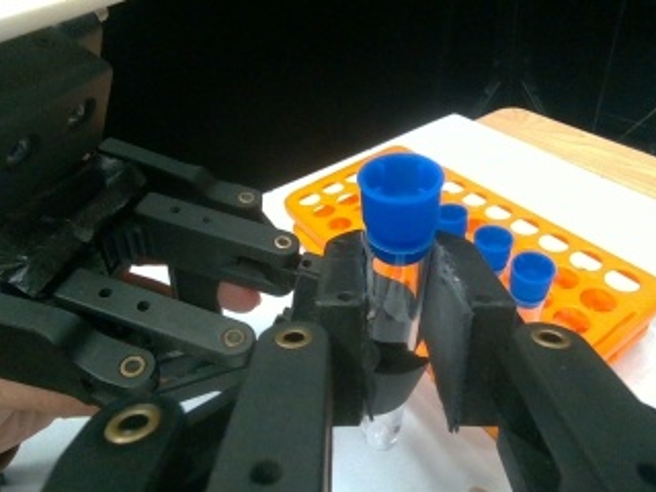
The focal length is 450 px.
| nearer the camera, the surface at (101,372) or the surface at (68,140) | The surface at (101,372) |
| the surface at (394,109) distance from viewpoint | 133 cm |
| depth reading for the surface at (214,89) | 97 cm |
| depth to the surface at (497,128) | 53 cm |
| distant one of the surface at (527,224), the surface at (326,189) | The surface at (326,189) |
